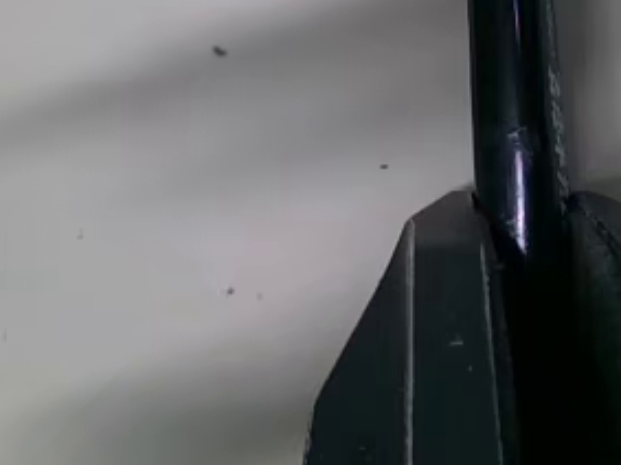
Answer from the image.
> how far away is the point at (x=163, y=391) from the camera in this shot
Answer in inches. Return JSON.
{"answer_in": 4.1}
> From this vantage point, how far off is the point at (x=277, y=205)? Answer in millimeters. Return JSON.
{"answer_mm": 107}
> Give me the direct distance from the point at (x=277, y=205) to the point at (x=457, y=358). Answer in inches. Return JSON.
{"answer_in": 1.8}
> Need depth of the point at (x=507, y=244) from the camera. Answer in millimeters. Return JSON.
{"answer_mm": 90}
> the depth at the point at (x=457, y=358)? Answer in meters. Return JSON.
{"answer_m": 0.067}
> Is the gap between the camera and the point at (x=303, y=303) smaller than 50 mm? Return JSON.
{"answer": false}
